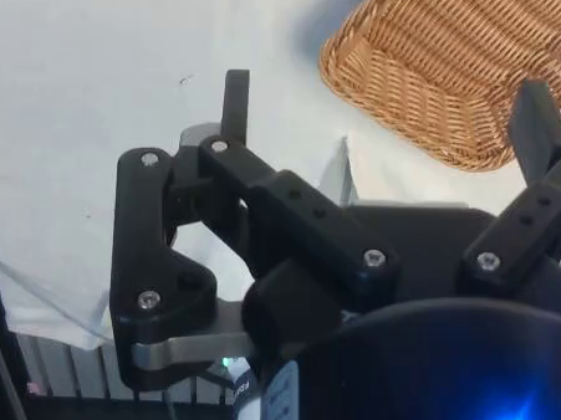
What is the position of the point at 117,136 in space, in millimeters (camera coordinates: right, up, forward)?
(-152, 69, 705)

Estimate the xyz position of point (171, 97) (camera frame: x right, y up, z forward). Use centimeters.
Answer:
(-9.7, 10.0, 66.9)

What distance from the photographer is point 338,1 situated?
59.7 centimetres

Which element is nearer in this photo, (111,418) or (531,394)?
(531,394)

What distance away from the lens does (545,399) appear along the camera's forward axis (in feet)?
0.346

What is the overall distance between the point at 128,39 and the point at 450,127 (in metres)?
0.278

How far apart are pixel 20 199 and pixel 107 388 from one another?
1.218 feet

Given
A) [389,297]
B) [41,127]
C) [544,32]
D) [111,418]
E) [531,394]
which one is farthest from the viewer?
[111,418]

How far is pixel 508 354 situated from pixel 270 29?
0.534 m

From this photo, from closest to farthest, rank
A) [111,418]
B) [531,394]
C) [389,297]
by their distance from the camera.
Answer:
[531,394] → [389,297] → [111,418]

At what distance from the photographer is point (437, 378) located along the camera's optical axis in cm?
10.8

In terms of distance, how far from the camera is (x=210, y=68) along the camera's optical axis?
646mm

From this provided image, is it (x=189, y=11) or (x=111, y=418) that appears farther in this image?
(x=111, y=418)

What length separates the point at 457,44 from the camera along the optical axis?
23.94 inches

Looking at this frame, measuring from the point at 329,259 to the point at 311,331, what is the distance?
0.050 ft

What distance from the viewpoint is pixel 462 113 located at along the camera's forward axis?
64.7 cm

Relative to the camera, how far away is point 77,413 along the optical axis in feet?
3.531

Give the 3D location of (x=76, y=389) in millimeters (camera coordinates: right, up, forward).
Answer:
(-280, -247, 1044)

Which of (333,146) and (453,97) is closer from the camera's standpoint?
(453,97)

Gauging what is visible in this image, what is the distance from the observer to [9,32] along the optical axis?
62.4cm

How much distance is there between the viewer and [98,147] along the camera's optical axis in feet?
2.351

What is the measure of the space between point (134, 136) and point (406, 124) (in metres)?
0.256

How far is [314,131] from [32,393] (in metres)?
0.618
